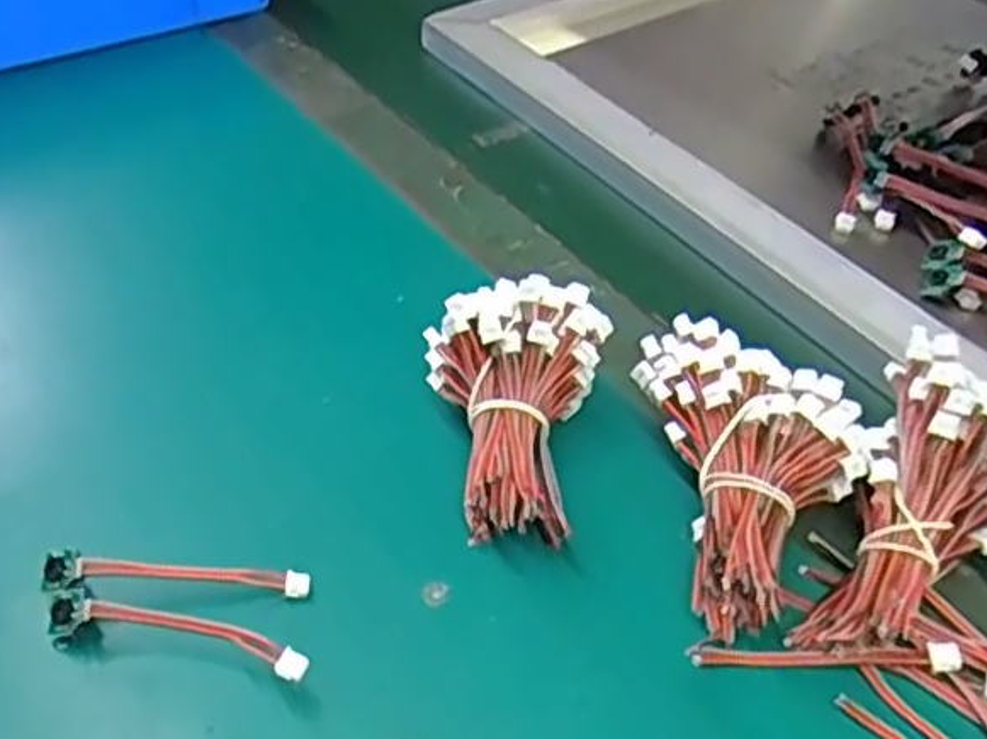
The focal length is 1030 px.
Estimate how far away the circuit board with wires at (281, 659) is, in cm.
32.7
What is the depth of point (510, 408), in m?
0.346
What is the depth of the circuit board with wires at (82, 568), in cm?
34.1
